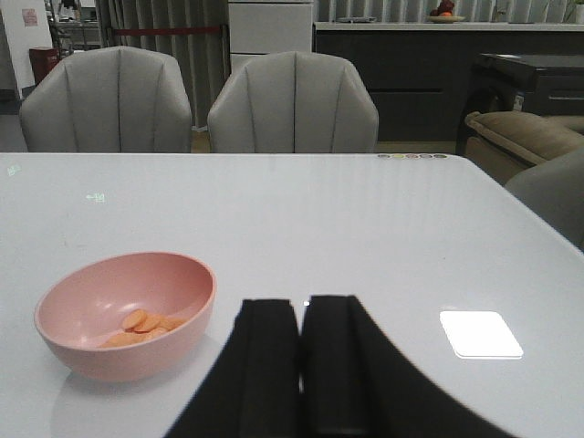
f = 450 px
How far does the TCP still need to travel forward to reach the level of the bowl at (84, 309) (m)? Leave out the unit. 0.232
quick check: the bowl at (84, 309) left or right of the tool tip left
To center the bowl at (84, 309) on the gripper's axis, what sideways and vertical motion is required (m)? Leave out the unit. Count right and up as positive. (-0.179, -0.145)
